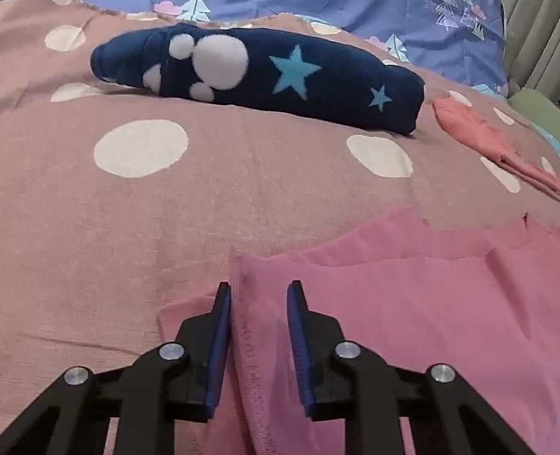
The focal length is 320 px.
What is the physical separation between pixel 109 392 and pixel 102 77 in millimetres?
362

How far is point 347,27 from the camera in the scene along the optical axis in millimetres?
779

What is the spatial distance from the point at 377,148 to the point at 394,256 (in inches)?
4.90

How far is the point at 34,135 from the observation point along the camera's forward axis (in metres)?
0.196

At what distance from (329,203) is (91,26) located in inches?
20.03

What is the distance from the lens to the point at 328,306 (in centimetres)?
15.6

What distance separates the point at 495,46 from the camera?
0.878 m

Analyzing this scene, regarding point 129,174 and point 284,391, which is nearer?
point 284,391

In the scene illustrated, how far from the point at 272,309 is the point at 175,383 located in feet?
0.264

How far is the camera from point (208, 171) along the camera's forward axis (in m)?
0.202

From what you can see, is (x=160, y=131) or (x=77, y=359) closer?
(x=77, y=359)

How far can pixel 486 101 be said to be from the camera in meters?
0.676

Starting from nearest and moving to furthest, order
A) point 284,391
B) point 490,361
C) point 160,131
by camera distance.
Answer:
1. point 284,391
2. point 490,361
3. point 160,131

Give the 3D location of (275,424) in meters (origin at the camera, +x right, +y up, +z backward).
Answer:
(0.000, -0.088, -0.121)

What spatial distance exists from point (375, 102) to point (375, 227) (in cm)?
17.7

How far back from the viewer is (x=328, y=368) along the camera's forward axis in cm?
8.3

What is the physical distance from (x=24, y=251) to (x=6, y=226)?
0.090 ft

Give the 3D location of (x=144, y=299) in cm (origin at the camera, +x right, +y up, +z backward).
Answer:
(-6.3, -3.5, -13.6)

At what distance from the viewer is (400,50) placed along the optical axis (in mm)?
827

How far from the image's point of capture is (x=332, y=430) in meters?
0.124

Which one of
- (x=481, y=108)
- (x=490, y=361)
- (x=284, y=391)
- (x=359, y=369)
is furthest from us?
(x=481, y=108)

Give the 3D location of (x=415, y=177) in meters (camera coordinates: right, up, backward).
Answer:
(0.121, 0.043, -0.261)
